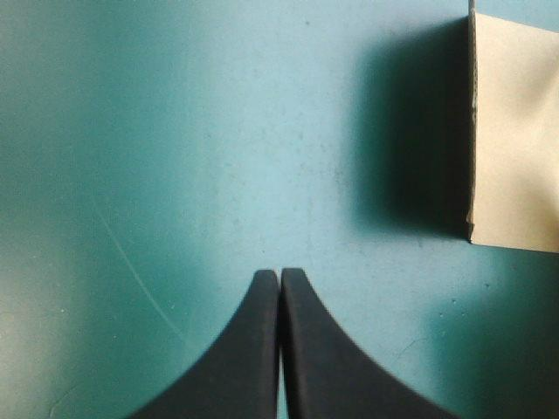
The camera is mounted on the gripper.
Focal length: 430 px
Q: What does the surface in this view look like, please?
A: A scuffed, teal-green flat surface.
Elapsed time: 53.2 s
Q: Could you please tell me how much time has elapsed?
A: The elapsed time is 53.2 seconds.
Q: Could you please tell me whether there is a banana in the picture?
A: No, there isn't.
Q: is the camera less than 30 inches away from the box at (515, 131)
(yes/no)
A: yes
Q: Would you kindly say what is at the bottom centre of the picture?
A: The dark, pointed gripper fingers.
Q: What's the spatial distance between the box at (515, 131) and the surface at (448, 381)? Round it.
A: 8 inches or so.
